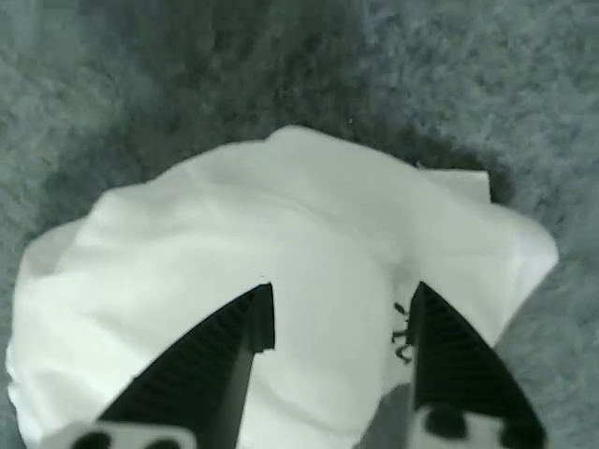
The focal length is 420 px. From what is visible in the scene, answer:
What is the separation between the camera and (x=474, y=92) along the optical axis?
0.463ft

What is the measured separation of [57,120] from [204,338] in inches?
3.81

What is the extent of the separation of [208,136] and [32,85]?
2.35 inches

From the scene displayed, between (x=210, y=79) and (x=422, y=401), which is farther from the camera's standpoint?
(x=210, y=79)

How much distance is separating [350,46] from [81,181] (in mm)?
105

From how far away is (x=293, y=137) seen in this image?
0.470ft

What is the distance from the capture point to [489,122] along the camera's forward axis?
0.476 ft

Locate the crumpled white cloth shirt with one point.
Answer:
(281, 214)

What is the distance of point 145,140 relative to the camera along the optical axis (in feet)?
0.49

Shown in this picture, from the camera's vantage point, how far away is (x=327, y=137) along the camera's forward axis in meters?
0.14

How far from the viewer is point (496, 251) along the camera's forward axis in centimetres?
14.1

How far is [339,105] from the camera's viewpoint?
143mm

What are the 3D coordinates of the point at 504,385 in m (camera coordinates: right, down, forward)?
(0.042, 0.033, 0.086)

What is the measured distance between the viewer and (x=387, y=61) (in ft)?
0.45

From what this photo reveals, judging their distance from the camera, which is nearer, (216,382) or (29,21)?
(216,382)

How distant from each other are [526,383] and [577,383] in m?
0.02

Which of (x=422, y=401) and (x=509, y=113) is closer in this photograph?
(x=422, y=401)

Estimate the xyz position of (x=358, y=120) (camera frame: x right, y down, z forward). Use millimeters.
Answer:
(21, -36, 145)
